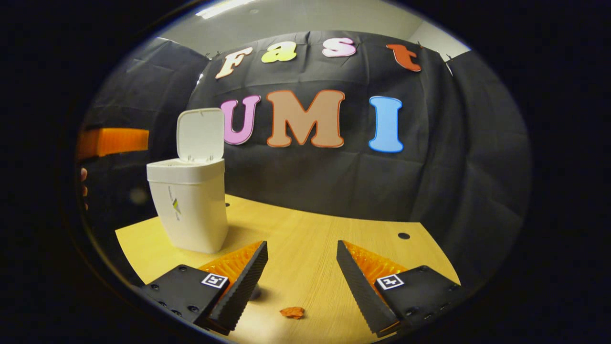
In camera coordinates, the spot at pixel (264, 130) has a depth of 28 inches.
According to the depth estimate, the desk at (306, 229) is 22 inches from the camera.
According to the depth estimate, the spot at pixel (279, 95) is 25 inches from the camera.
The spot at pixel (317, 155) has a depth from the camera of 27 inches.
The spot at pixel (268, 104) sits 26 inches from the camera.
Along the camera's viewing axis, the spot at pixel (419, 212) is 24 inches out.
